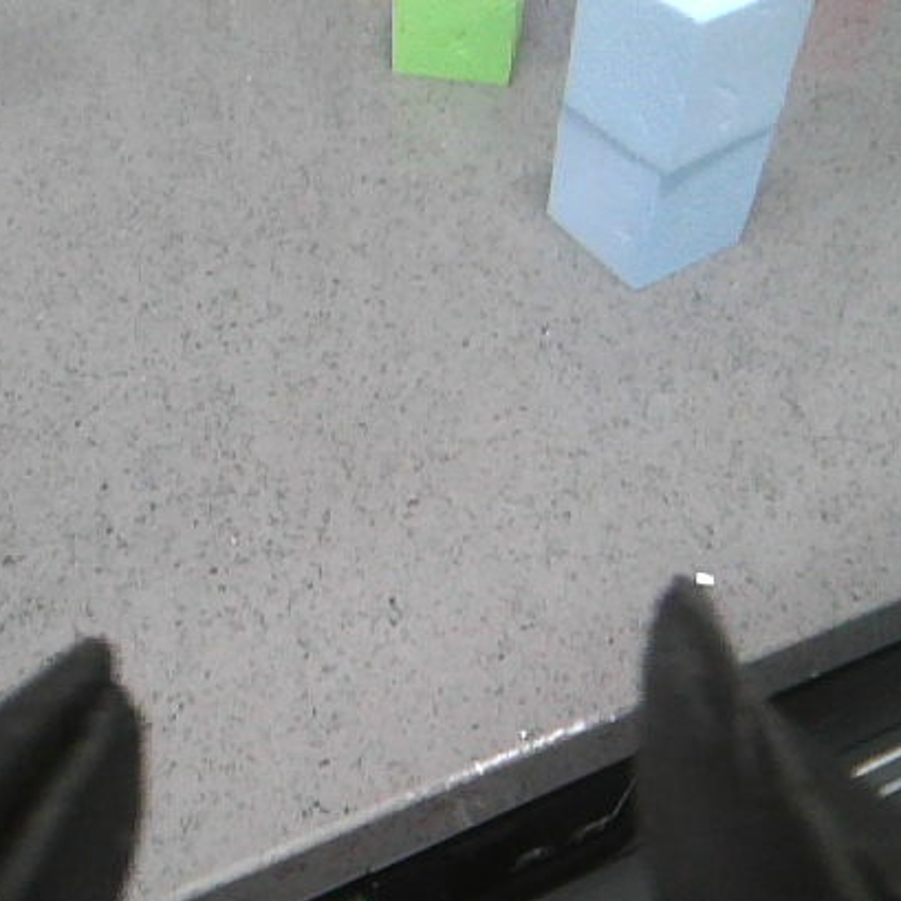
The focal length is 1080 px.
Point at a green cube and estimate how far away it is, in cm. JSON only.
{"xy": [446, 38], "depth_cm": 53.6}
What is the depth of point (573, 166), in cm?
44.9
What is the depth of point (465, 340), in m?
0.431
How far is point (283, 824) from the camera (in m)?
0.306
